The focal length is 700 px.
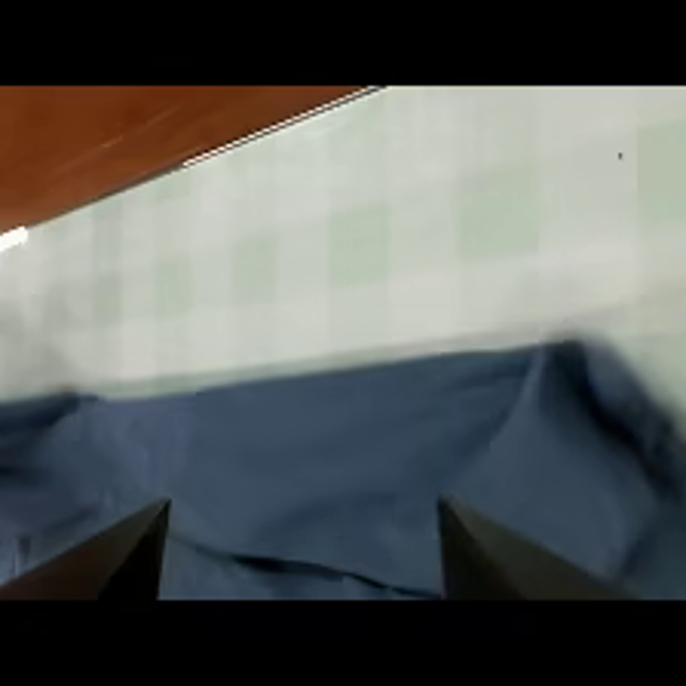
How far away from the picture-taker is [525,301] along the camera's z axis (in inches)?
11.53

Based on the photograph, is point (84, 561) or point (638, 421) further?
point (638, 421)

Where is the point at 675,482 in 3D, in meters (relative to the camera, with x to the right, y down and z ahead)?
(0.136, 0.036, 0.253)

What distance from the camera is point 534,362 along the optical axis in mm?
289

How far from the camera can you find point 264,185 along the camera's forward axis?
1.296 ft

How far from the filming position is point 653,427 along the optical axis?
10.14 inches

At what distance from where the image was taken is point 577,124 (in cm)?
28.0

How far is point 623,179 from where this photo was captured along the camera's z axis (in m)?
0.267

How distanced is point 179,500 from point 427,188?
0.237m

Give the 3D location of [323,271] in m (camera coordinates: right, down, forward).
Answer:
(0.013, -0.058, 0.369)

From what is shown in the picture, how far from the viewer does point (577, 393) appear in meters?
0.277

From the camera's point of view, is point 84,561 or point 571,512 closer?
point 84,561

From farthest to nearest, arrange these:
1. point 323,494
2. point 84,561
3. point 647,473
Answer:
point 323,494 → point 647,473 → point 84,561

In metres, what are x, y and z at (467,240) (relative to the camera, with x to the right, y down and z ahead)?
(0.075, -0.063, 0.312)

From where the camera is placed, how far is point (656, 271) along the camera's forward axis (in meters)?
0.258

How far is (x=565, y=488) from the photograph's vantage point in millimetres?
278

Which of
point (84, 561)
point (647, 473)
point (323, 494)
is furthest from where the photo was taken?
point (323, 494)

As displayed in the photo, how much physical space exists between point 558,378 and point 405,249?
0.318ft

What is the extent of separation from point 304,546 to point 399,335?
12.5 centimetres

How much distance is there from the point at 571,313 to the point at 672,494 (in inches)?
3.03

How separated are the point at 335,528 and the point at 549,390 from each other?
0.133m

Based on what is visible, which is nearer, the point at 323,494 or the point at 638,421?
the point at 638,421

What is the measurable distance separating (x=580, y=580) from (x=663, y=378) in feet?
0.470
